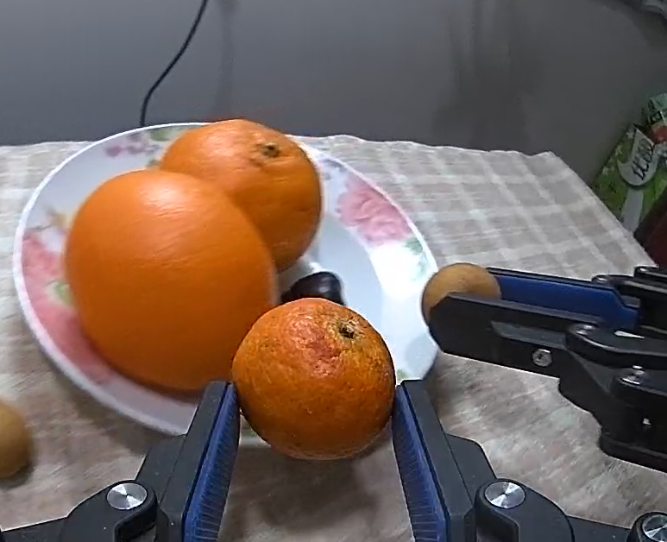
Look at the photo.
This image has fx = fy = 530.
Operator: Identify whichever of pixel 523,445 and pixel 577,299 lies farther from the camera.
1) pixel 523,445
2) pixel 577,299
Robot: 1) pixel 523,445
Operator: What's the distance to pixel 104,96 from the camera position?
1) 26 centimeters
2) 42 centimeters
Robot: 2) 42 centimeters
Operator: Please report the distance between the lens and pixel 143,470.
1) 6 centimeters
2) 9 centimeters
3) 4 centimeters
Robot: 2) 9 centimeters
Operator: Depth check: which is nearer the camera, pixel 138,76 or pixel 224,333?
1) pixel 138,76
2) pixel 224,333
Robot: 2) pixel 224,333
